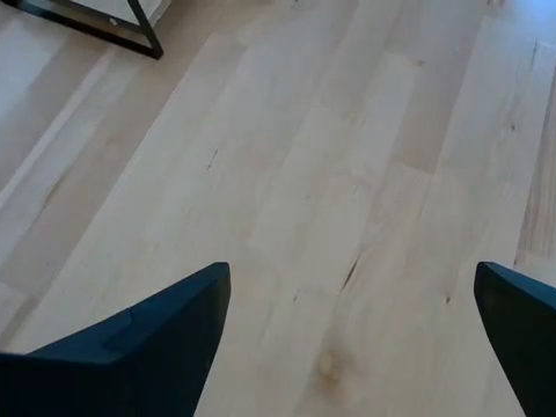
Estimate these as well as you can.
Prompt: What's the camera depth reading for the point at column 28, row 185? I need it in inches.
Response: 14.8 inches

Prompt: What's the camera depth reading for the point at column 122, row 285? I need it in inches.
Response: 13.3 inches

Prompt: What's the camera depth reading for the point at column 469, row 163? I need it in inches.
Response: 14.1 inches

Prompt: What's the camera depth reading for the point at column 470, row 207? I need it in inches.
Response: 13.5 inches

